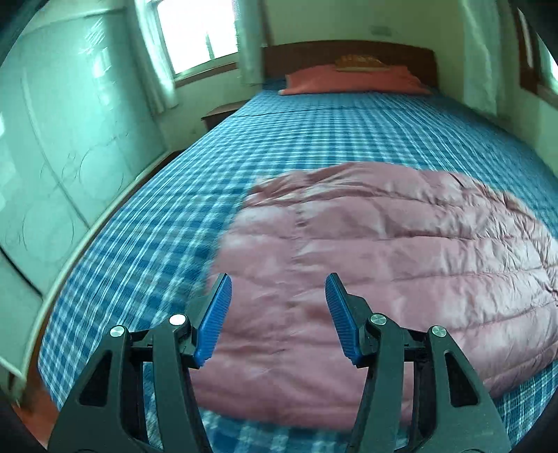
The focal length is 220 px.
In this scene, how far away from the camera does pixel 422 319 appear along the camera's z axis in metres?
0.135

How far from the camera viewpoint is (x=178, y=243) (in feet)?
0.961

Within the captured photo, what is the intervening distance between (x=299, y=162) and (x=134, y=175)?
6.555 feet

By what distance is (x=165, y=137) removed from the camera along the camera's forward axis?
6.849 feet

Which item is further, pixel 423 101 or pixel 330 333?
pixel 423 101

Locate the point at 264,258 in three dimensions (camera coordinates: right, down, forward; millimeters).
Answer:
(-14, 29, 204)

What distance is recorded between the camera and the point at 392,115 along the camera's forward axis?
2.092ft

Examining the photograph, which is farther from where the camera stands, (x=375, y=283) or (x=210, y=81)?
(x=210, y=81)

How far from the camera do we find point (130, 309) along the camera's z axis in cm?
21.6

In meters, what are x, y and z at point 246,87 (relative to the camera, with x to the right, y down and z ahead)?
(-0.298, -1.286, 1.662)

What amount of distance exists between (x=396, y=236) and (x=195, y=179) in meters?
0.399

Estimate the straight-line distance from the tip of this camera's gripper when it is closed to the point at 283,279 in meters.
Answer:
0.056

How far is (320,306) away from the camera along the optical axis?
0.538 feet

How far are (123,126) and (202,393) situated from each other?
2.272m

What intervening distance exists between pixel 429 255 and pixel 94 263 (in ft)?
1.702

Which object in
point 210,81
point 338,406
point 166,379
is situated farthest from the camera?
point 210,81

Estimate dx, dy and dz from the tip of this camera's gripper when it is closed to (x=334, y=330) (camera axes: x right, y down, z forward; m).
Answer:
(0.043, 0.045, 0.018)

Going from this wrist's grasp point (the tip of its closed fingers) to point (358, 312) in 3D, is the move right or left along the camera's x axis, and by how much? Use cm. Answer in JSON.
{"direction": "right", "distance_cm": 3.3}

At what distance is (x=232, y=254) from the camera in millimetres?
213

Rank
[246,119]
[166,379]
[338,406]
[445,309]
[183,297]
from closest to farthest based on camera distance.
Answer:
[166,379] → [338,406] → [445,309] → [183,297] → [246,119]

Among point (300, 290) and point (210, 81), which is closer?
point (300, 290)

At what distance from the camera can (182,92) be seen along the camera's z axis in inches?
69.10

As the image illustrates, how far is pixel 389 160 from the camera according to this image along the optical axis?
392mm

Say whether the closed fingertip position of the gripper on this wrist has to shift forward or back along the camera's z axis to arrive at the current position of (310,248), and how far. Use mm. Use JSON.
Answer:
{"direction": "forward", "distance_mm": 76}

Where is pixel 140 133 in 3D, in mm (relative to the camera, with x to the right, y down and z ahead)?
(-1418, -965, 1730)

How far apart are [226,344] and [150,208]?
352 mm

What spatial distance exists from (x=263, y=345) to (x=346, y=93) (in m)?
1.344
